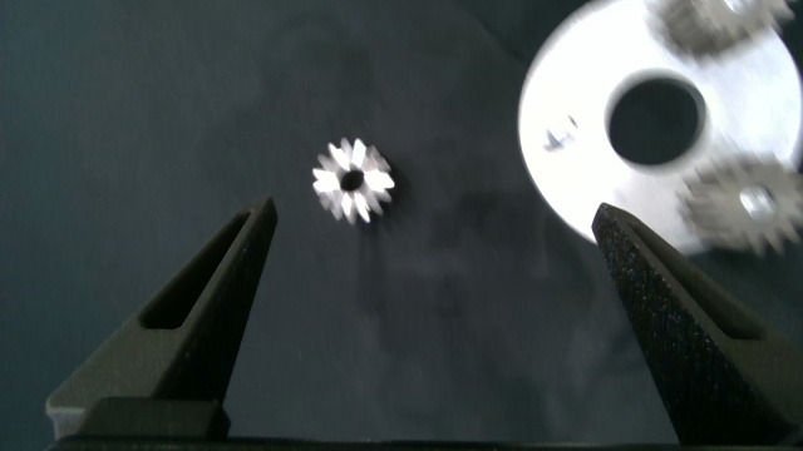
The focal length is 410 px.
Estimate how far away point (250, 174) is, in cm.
24.7
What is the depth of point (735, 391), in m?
0.07
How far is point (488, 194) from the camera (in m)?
0.23
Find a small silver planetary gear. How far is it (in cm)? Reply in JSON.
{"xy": [353, 183], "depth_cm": 21.9}
